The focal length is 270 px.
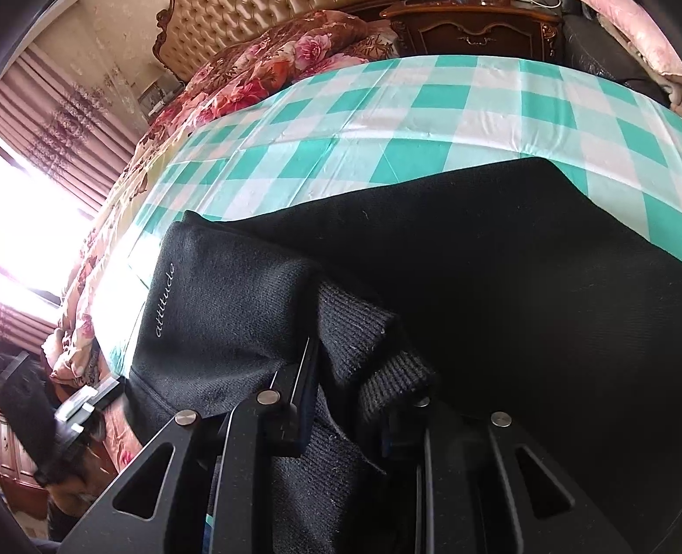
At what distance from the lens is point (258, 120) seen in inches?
15.69

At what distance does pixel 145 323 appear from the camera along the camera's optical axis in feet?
0.624

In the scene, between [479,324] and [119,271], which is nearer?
[479,324]

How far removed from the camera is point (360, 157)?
0.749ft

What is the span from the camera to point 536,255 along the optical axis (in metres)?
0.116

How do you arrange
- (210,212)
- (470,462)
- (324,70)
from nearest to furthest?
(470,462)
(210,212)
(324,70)

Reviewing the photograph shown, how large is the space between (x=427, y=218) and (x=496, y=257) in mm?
46

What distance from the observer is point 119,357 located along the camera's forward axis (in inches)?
11.45

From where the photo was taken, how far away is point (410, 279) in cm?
14.7

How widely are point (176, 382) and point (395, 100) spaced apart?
1.122 ft

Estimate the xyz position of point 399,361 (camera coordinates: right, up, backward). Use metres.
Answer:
(0.021, -0.030, -0.092)

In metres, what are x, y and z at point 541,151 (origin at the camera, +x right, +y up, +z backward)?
(0.156, 0.100, -0.151)

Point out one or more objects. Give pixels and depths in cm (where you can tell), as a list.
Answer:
- black pants (496, 271): 12.8 cm
- bright window (33, 227)

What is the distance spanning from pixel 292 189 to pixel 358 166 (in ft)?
0.225

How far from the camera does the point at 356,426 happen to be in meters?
0.090

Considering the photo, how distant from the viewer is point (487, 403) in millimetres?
106

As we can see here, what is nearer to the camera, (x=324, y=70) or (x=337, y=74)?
(x=337, y=74)

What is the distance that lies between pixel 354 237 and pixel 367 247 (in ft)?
0.034
